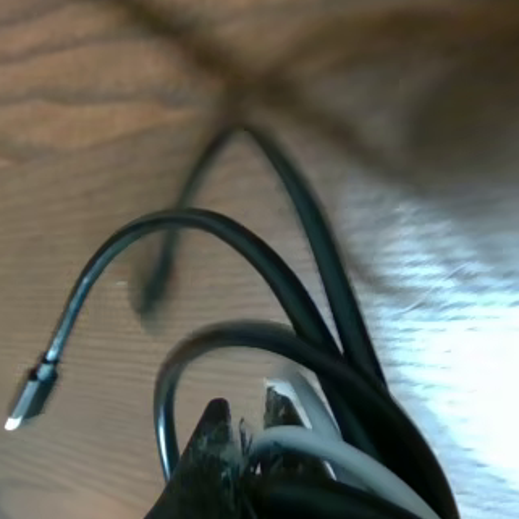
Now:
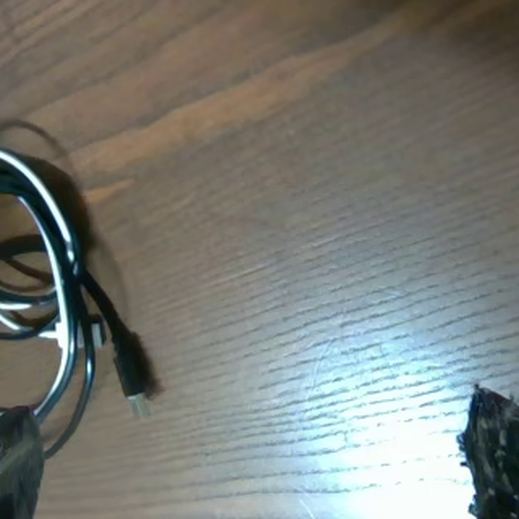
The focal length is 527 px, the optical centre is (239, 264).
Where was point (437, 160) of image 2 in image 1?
out of view
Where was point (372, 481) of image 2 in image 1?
out of view
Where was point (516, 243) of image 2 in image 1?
out of view
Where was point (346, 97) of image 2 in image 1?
out of view
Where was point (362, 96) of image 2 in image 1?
out of view
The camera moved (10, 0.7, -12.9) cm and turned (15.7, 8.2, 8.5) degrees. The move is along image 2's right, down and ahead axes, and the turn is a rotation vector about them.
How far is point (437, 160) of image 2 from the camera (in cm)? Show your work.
Match in image 1: out of view, so can't triangulate
Depth by eye: about 19.6 cm
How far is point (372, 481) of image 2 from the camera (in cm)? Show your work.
Match in image 1: out of view, so can't triangulate
Depth by eye: about 23.3 cm
